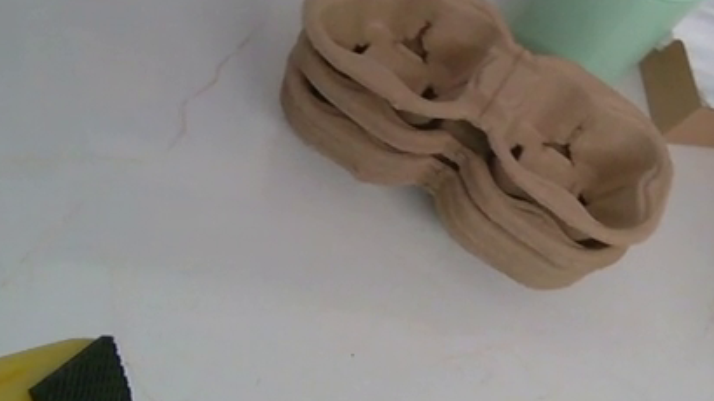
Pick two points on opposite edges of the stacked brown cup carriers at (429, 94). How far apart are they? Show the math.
Real size ≈ 20.3 cm
Opposite edges: (303, 10), (646, 238)
Apparent size = √((646 − 303)² + (238 − 10)²) = 412 px
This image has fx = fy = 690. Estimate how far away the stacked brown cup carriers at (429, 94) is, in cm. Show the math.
Depth = focal length × real size ÷ apparent size = 690 × 20.3 ÷ 412 = 34.0 cm
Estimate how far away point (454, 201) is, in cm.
37.4
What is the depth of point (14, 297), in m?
0.347
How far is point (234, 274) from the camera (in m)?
0.385
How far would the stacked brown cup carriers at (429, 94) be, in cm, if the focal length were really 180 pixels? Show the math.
Depth = focal length × real size ÷ apparent size = 180 × 20.3 ÷ 412 = 8.9 cm
